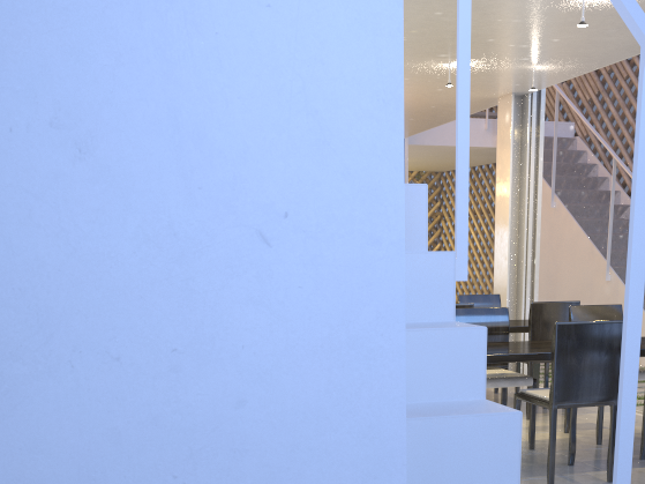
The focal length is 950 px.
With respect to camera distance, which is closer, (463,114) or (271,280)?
(271,280)

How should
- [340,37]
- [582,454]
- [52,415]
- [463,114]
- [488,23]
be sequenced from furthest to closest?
[488,23]
[582,454]
[463,114]
[340,37]
[52,415]

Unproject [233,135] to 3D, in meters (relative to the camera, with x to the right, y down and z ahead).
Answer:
(-0.03, -0.03, 0.39)

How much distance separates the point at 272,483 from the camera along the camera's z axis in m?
0.38

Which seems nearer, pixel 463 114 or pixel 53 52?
pixel 53 52

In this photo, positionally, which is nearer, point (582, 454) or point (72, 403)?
point (72, 403)

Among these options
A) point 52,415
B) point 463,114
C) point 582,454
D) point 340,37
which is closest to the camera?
point 52,415

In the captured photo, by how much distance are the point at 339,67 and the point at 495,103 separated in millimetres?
4481

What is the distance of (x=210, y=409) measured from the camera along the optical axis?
1.24 feet

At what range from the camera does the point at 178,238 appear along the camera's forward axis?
0.38 metres

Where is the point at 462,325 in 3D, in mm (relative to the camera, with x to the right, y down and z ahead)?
(180, 102, 1262)

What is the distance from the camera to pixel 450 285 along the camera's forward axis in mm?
1340

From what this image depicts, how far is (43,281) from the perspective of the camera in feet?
1.21

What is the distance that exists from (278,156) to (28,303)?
106mm

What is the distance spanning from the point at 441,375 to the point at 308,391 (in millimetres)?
848

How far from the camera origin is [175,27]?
381 mm

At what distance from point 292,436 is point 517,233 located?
425cm

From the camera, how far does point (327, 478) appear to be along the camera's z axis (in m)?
0.39

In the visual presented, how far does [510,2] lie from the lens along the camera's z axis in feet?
9.73

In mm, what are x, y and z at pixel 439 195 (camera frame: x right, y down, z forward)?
(994, -360, 8630)

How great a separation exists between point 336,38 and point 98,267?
0.12 meters

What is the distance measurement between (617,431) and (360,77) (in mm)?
641

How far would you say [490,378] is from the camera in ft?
9.28
